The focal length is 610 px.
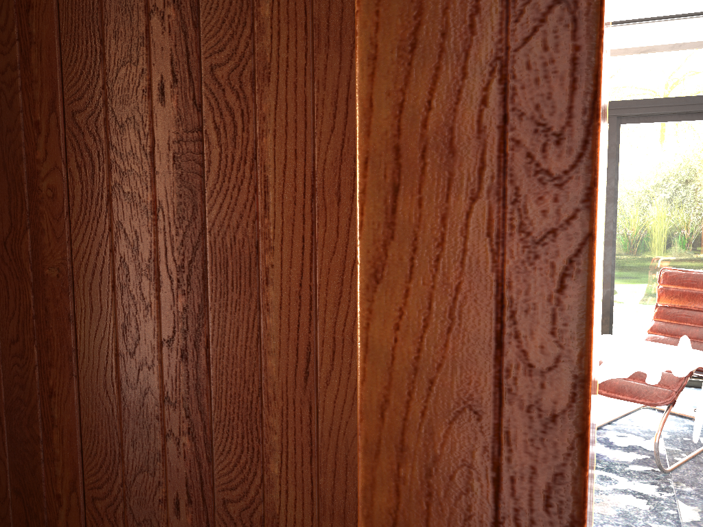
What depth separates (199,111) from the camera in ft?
3.80

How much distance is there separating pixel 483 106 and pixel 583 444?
0.21m

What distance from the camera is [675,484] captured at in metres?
2.85

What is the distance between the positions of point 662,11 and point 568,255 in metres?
4.51

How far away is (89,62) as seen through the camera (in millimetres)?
1250

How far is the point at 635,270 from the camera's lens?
4.44 m

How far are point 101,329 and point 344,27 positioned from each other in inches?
31.6

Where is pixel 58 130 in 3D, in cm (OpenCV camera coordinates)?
(-63, -29, 130)

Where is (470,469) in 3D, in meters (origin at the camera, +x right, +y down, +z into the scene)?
(0.08, 0.13, 0.40)

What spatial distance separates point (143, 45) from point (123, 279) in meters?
0.47

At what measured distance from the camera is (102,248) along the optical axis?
4.22 ft

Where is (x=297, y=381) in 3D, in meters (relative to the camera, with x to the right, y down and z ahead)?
(-0.10, 0.22, 1.13)

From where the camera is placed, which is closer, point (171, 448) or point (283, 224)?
point (283, 224)

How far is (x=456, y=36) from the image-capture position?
0.38 m

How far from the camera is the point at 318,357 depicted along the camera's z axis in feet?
3.64

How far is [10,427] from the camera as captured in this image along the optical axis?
57.1 inches

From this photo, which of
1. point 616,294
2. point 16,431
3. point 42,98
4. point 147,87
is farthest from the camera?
point 616,294

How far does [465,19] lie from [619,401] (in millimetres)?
4164

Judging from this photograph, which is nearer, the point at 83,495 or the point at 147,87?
the point at 147,87

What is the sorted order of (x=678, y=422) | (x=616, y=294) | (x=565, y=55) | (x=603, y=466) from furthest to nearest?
1. (x=616, y=294)
2. (x=678, y=422)
3. (x=603, y=466)
4. (x=565, y=55)

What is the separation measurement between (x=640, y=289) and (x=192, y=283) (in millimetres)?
4041

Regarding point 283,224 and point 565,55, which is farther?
point 283,224

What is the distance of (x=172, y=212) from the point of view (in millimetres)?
1205
